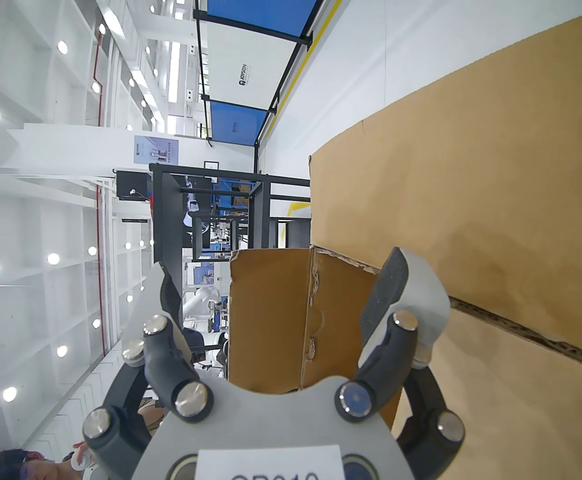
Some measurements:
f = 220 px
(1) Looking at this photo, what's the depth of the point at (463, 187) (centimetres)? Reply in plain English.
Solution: The point at (463, 187) sits 9.8 centimetres from the camera.
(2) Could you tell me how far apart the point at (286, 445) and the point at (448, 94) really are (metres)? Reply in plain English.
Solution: A string stretched from the point at (286, 445) to the point at (448, 94) would measure 0.149 metres.
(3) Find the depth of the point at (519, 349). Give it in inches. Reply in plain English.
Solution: The point at (519, 349) is at a depth of 3.2 inches.
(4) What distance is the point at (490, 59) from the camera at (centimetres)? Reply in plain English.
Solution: The camera is separated from the point at (490, 59) by 7.7 centimetres.
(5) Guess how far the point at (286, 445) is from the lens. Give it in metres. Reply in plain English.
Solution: The point at (286, 445) has a depth from the camera of 0.050 metres.
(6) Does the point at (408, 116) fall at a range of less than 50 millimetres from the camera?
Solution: No
